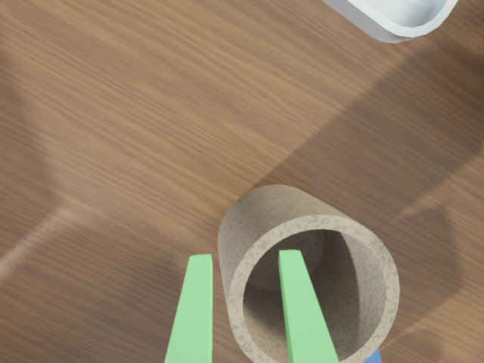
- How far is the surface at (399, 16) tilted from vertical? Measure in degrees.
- 90°
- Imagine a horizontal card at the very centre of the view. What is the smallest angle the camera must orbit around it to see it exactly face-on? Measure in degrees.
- 12°
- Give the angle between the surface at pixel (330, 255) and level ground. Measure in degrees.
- 88°
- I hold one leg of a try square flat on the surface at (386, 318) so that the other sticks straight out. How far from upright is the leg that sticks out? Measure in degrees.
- 0°
